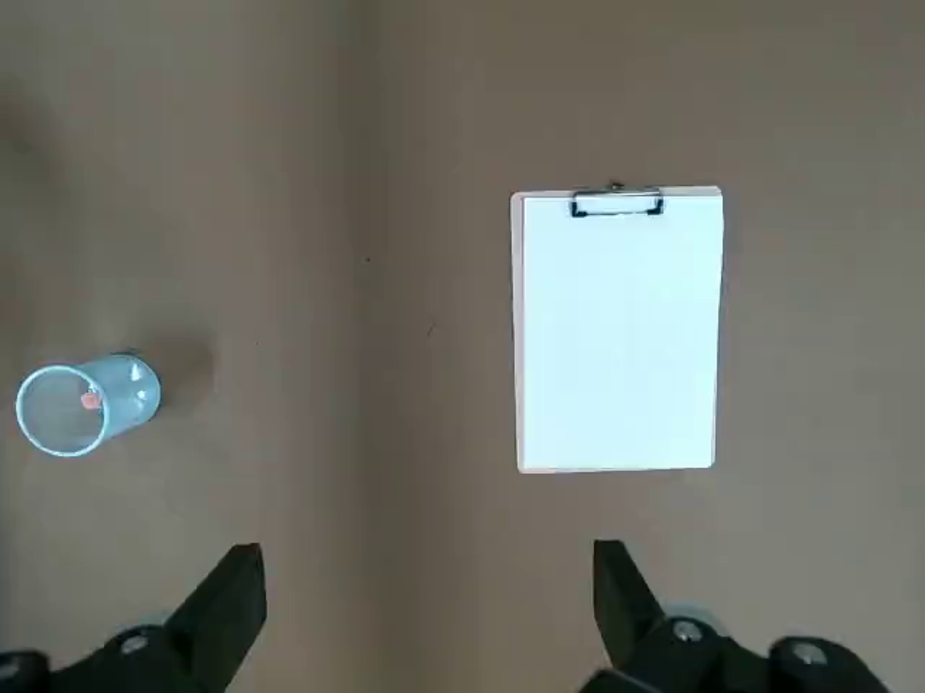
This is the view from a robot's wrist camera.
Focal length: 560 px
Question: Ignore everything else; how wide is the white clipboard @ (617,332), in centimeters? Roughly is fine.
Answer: 22 cm.

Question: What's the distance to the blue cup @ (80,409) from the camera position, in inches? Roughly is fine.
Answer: 23 in.

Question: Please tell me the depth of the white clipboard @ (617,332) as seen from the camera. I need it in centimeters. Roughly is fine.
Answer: 61 cm.

